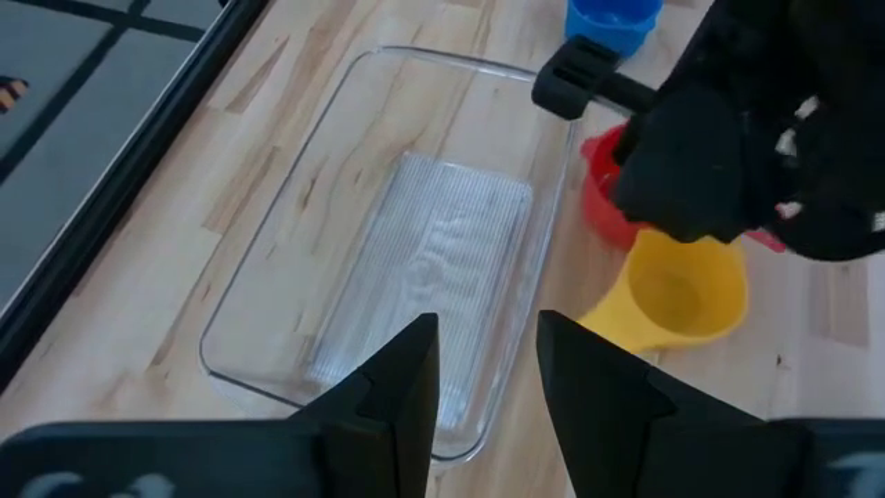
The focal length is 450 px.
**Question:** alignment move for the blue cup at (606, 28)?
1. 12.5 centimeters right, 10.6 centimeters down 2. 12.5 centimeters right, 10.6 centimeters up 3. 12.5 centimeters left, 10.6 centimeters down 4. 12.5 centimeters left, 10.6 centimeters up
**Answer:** 2

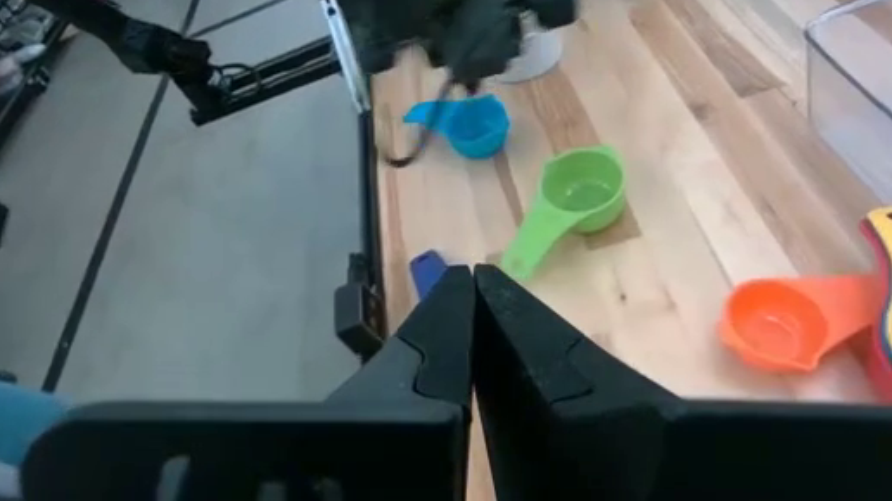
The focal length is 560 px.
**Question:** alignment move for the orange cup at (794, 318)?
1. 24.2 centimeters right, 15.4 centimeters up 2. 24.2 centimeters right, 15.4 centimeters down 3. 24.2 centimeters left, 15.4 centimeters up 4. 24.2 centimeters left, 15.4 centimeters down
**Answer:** 2

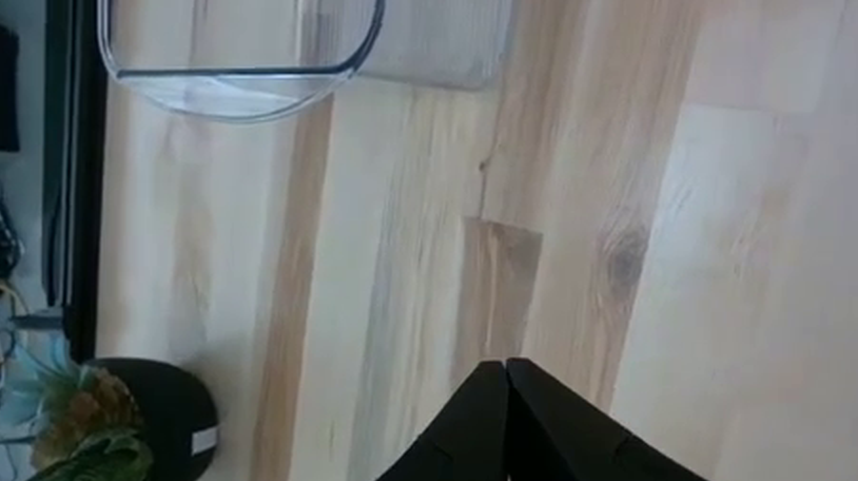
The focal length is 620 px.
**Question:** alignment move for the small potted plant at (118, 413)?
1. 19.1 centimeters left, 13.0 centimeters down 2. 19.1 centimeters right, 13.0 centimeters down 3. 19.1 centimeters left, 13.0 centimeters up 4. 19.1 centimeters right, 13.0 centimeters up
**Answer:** 1

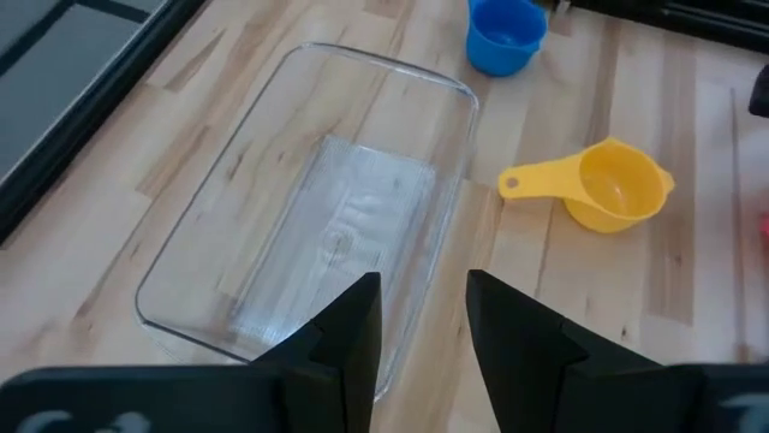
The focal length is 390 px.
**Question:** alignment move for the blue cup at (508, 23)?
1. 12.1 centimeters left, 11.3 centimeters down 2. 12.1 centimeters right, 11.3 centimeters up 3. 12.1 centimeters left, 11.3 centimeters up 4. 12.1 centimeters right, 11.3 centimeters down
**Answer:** 2

